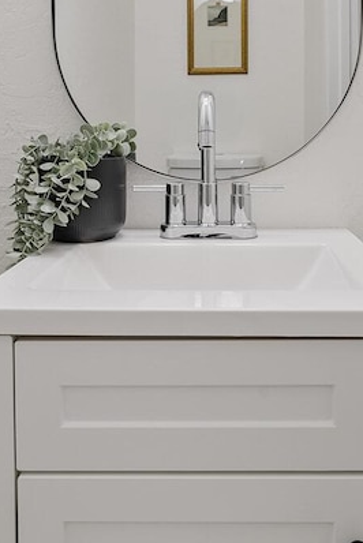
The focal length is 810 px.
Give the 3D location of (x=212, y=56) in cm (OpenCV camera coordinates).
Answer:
(5, -38, 139)

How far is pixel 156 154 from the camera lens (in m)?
1.43

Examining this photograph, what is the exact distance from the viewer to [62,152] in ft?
4.09

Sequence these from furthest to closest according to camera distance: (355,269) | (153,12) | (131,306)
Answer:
(153,12) > (355,269) > (131,306)

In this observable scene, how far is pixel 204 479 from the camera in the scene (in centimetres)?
93

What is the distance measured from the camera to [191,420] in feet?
3.03

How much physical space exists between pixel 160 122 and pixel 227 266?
0.29 m

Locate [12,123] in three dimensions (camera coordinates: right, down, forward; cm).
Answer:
(-30, -26, 144)

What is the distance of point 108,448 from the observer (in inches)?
36.6

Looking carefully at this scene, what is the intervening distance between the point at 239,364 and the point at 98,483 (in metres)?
0.20

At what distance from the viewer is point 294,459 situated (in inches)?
36.3

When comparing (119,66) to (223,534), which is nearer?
(223,534)

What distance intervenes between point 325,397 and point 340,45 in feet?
2.36

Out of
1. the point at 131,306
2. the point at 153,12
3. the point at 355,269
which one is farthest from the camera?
the point at 153,12

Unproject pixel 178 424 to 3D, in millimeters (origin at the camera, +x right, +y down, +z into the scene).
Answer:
(-3, 161, 924)

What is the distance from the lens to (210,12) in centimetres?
138

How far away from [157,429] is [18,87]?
2.48ft

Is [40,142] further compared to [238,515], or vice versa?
[40,142]

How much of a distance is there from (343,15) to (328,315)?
2.32ft

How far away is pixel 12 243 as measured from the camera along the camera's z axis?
4.03 feet

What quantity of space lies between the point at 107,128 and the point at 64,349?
50 centimetres

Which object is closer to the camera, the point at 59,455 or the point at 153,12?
the point at 59,455

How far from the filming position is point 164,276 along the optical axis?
1315mm
